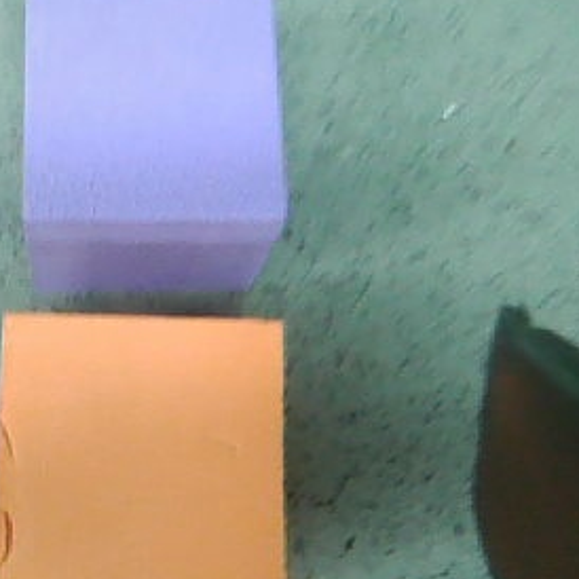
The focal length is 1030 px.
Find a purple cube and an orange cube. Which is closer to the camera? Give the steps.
Purple cube: pixel (155, 142), depth ≈ 24.0 cm
Orange cube: pixel (140, 423), depth ≈ 21.8 cm
Comparison: 21.8 < 24.0
Answer: orange cube
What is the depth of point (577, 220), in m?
0.307
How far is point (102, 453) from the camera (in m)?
0.215
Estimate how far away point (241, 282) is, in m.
0.280
